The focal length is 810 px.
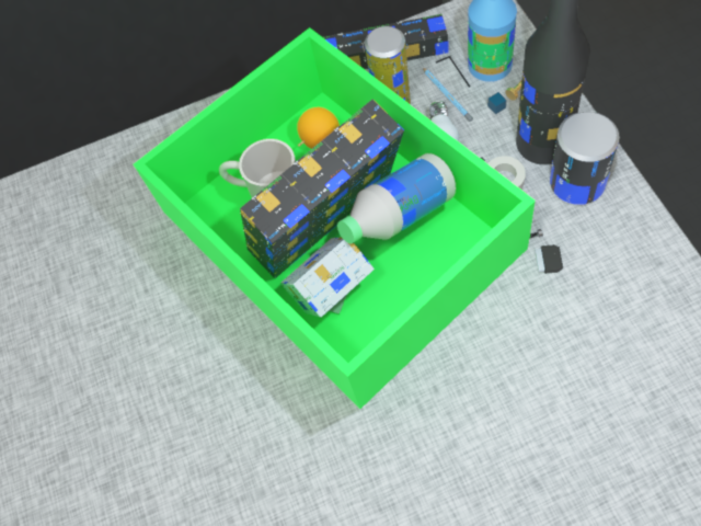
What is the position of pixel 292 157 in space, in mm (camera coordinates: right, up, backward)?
(-74, 137, -1050)

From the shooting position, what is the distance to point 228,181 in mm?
1102

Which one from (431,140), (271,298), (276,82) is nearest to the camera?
(271,298)

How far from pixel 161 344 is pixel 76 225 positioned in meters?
0.234

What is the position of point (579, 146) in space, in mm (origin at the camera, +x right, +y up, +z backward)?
(279, 142, -967)

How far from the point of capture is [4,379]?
104.3cm

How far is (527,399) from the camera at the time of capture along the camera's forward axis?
0.946m

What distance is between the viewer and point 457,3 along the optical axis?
1241mm

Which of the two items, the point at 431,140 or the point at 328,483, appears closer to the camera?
the point at 328,483

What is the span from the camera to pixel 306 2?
147.6cm

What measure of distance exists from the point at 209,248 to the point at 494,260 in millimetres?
352

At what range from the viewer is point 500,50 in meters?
1.109

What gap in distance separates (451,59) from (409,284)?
372mm

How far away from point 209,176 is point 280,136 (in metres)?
0.118

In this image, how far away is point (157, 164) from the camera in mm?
1040

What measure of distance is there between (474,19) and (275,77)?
0.279 meters

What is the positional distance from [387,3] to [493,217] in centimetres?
70.1

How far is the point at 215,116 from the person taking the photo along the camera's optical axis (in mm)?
1058

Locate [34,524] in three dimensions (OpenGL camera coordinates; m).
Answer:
(-0.367, -0.304, -0.953)

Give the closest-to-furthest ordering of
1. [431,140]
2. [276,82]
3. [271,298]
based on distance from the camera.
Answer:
[271,298], [431,140], [276,82]

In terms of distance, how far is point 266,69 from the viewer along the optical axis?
1.069 m

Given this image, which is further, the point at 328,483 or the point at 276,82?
the point at 276,82
